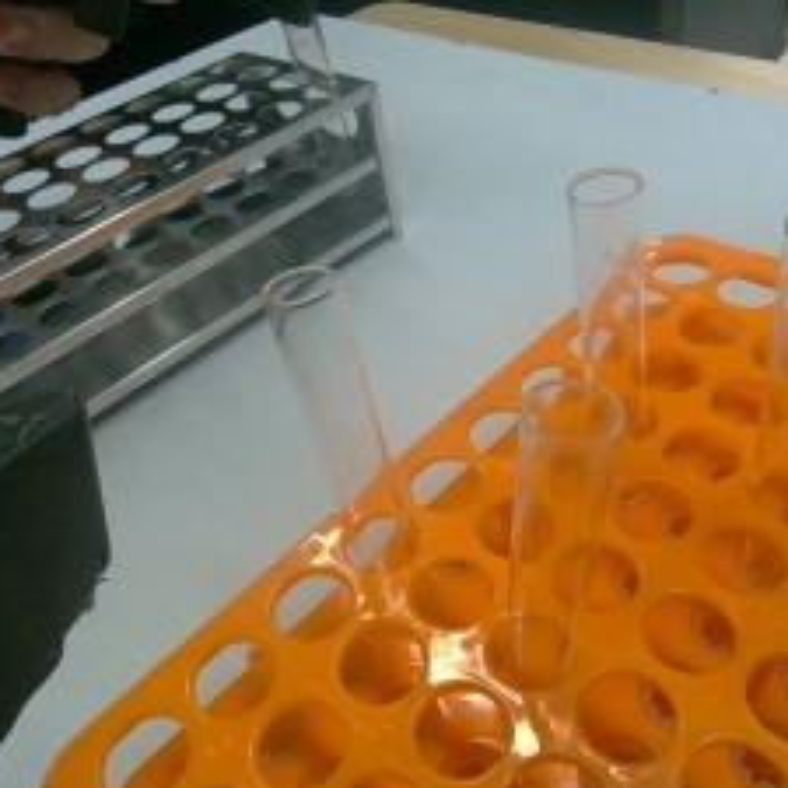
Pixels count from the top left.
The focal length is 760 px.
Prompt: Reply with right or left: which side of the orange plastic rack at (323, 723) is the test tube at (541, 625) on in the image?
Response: right

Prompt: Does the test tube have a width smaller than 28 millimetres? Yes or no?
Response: yes

